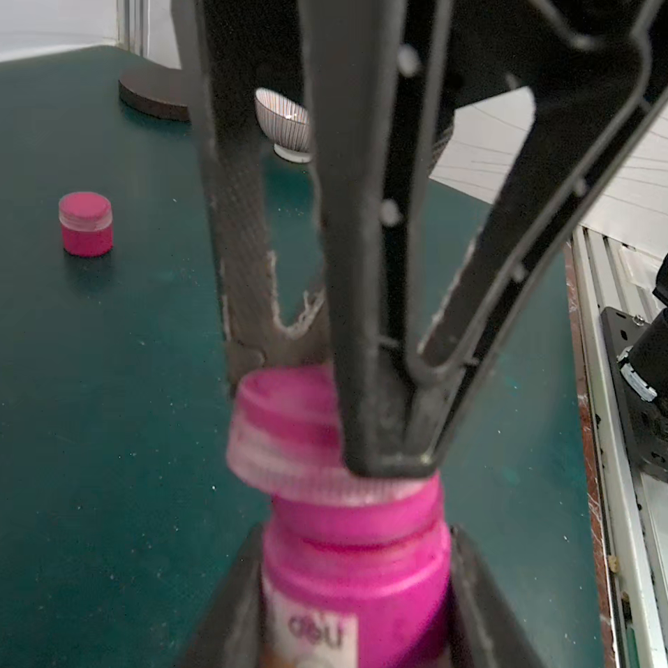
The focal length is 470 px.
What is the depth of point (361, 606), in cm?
7.0
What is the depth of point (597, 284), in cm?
55.9
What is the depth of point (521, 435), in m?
0.340
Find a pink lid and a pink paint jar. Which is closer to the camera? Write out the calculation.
Pink lid: pixel (84, 209), depth ≈ 33.7 cm
Pink paint jar: pixel (354, 659), depth ≈ 7.0 cm
Depths: 7.0 < 33.7
Closer to the camera: pink paint jar
